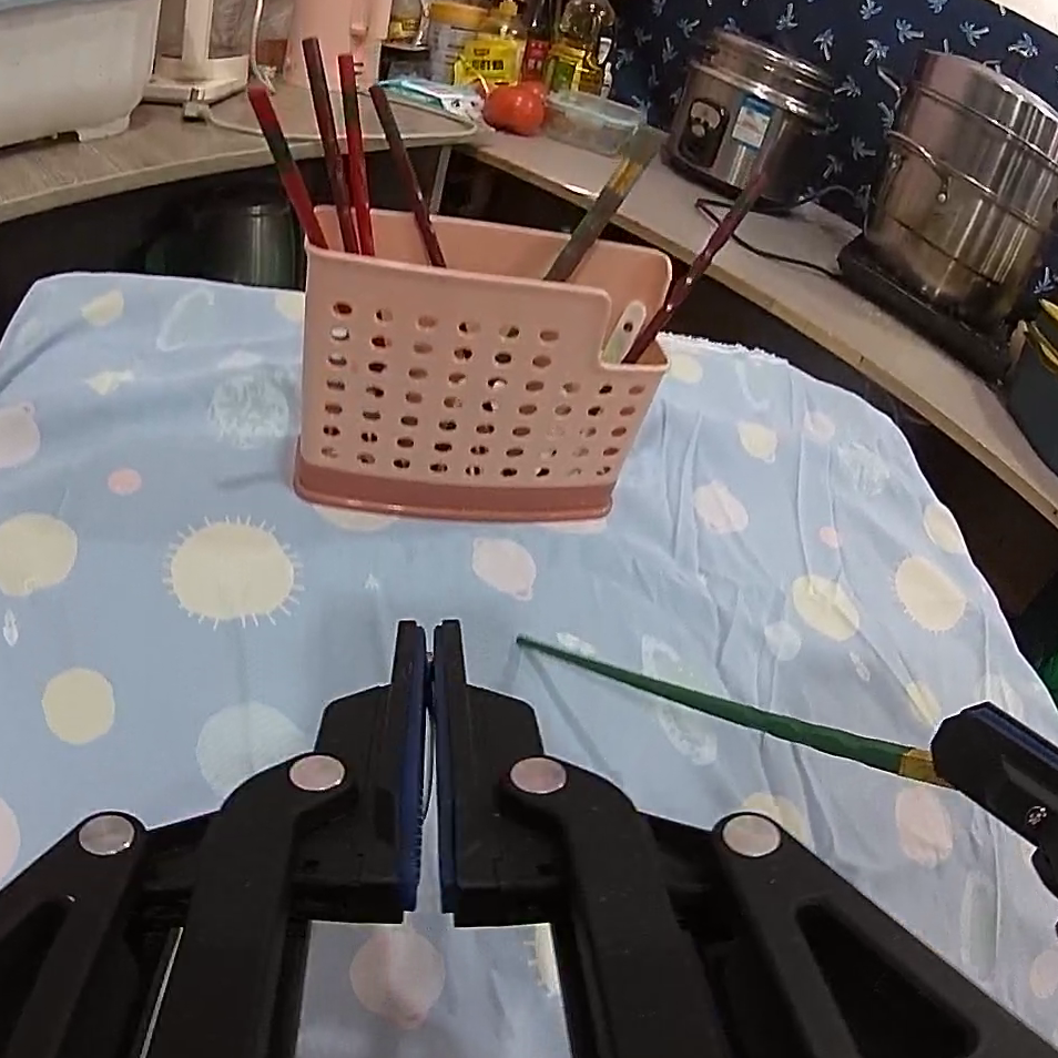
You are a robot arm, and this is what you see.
direction to move the pink perforated utensil caddy at (461, 395) to reach the blue patterned cloth at (862, 14), left or right: right
In the frame, the light-blue patterned cloth at (104, 610) relative to the pink perforated utensil caddy at (461, 395) is on the left.
the blue patterned cloth at (862, 14) is the destination; in depth from the camera, the pink perforated utensil caddy at (461, 395) goes farther
The depth of the light-blue patterned cloth at (104, 610) relative to the blue patterned cloth at (862, 14), from the camera's perspective: closer.
The way the pink perforated utensil caddy at (461, 395) must go, vertically in the frame, to land at the light-blue patterned cloth at (104, 610) is down.
